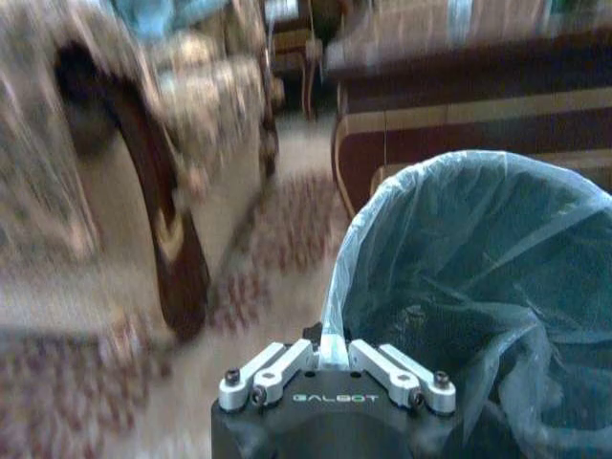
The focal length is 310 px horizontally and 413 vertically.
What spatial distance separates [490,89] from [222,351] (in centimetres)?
81.9

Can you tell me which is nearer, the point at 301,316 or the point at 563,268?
the point at 563,268

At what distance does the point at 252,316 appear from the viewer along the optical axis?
3.231 feet

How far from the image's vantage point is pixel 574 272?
0.820 feet

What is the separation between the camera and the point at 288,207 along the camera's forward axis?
4.609 feet

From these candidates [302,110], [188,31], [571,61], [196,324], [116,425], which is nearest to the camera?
[571,61]

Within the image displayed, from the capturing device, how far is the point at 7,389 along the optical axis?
865mm

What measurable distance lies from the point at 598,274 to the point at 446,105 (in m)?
0.45

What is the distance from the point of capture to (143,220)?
70.5 centimetres

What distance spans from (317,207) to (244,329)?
574 mm

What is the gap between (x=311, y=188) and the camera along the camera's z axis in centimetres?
146.5

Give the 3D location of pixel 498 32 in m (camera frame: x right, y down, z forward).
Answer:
(0.349, -0.276, 0.571)

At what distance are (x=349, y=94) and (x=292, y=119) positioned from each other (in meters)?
1.49

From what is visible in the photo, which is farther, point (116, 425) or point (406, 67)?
point (116, 425)

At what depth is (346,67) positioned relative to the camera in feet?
2.07

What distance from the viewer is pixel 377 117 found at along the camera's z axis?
67.6 cm

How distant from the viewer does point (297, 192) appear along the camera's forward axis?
1.45 metres

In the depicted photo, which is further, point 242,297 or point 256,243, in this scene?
point 256,243

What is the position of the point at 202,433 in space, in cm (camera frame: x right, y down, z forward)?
(-25.4, 35.6, 72.9)

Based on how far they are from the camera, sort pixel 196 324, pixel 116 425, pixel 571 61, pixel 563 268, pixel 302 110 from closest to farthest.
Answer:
pixel 563 268, pixel 571 61, pixel 116 425, pixel 196 324, pixel 302 110

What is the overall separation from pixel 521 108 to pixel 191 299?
84.3cm

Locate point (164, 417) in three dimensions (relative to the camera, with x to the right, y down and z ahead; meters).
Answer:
(-0.361, 0.346, 0.770)

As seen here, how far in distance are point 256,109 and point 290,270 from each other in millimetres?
456
